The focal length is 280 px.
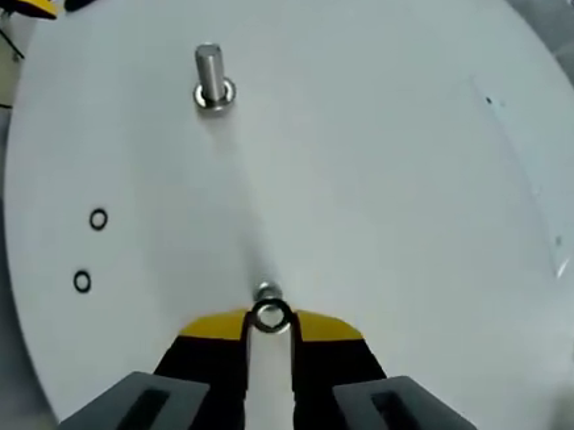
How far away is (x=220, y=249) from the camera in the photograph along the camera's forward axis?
7.70 inches

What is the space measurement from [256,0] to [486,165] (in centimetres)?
33.6

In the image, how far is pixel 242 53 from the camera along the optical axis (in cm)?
24.4

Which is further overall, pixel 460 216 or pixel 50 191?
pixel 460 216

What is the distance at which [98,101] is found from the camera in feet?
0.693

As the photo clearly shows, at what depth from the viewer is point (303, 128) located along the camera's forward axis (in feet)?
0.749

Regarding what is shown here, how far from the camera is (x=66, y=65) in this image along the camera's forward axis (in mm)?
218

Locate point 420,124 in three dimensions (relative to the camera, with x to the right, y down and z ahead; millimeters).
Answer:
(137, -88, 248)

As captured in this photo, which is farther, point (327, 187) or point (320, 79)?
point (320, 79)

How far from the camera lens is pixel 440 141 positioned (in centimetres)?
24.7

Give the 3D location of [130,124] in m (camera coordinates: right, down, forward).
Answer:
(-0.137, -0.079, 0.210)

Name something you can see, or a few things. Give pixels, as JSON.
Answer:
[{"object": "washer", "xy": [270, 316]}]

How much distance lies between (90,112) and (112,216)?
0.115 metres

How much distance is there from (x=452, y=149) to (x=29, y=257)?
16.51 inches

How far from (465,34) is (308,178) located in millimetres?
403

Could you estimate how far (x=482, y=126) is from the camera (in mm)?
265

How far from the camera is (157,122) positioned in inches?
8.39
